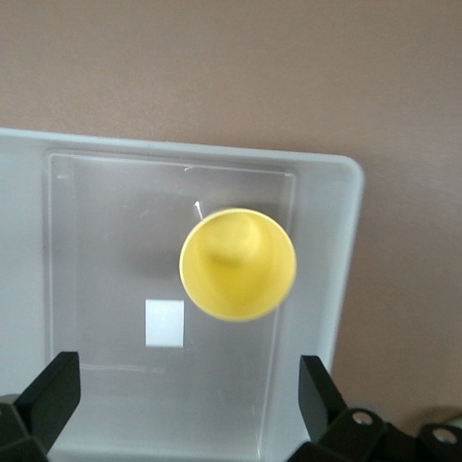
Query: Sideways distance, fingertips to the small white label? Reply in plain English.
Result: Just about 3.5 centimetres left.
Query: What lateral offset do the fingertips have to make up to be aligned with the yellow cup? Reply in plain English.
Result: Just about 3.0 centimetres right.
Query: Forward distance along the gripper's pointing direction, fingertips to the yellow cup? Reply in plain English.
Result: About 16.3 centimetres along the axis.
